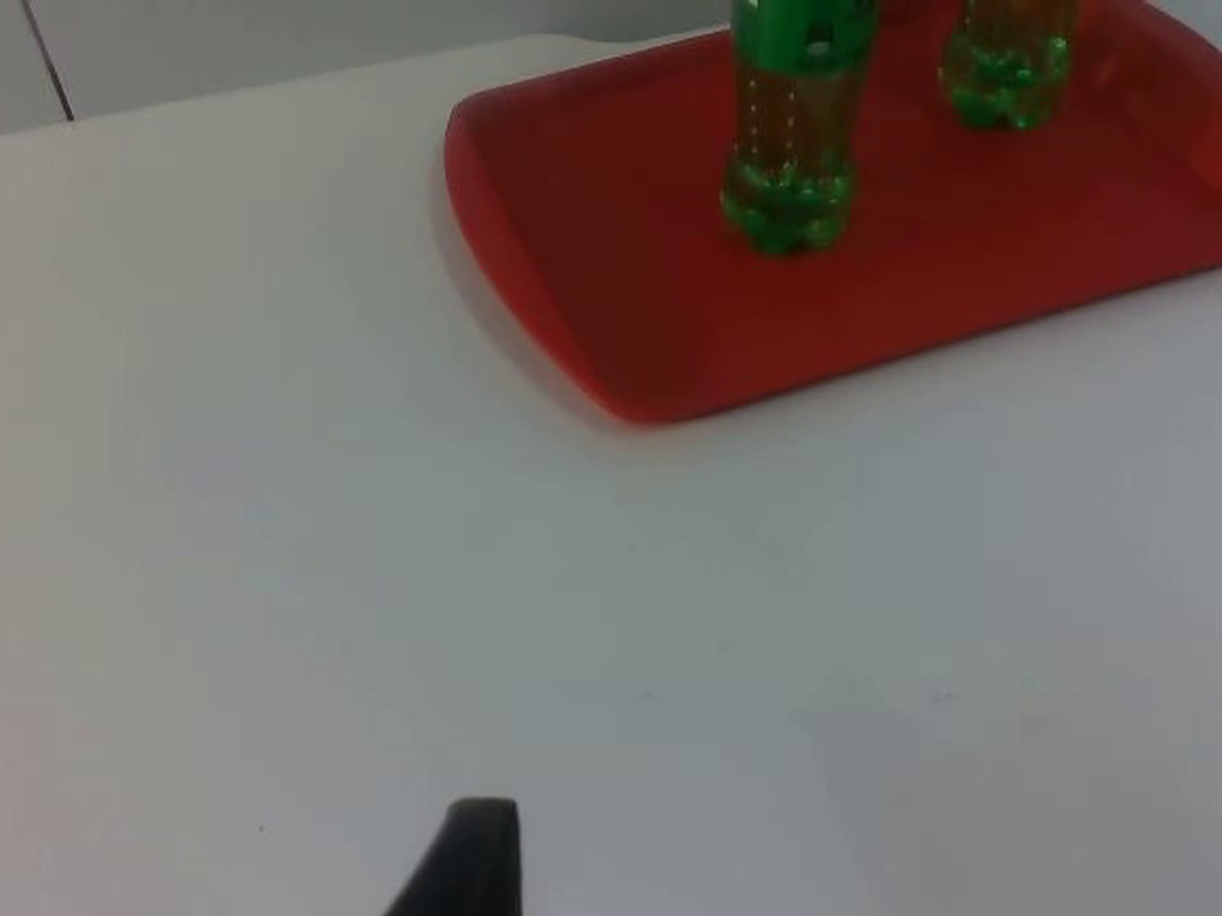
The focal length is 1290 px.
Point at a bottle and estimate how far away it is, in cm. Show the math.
Pixel: (803, 51)
Opposite edges: (737, 121), (853, 128)
Apparent size = sqrt((853 - 737)^2 + (128 - 121)^2) = 116 px
True size ≈ 5.0 cm
Depth = focal length * true size / apparent size = 1290 * 5.0 / 116 = 55.6 cm
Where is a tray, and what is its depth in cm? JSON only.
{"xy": [581, 169], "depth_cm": 65.3}
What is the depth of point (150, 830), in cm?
43.6
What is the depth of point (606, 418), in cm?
54.8
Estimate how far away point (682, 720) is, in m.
0.454
